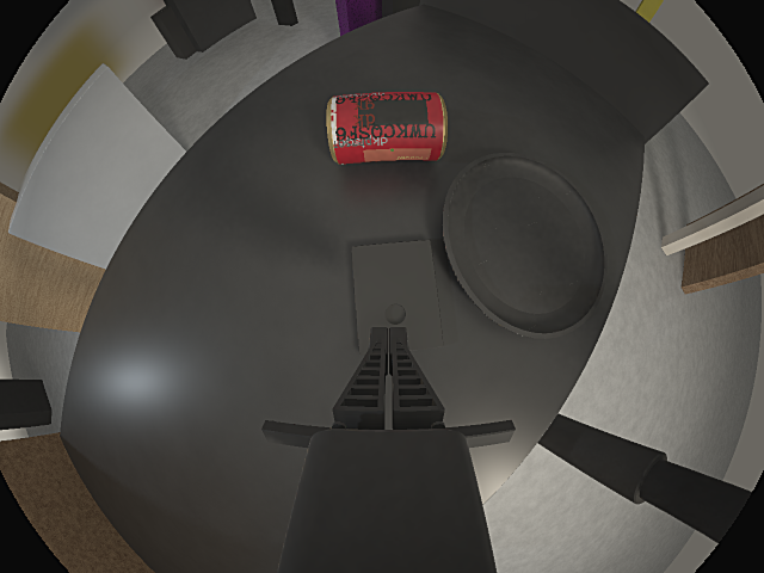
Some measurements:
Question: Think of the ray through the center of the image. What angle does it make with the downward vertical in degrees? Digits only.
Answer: 11

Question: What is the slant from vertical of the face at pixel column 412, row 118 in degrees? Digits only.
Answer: 56

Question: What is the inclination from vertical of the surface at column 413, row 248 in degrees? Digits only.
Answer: 90

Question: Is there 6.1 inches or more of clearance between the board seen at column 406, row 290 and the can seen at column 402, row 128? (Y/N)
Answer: N

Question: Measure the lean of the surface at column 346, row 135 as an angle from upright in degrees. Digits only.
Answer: 35

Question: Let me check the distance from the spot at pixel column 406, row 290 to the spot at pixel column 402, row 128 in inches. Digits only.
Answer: 5.8

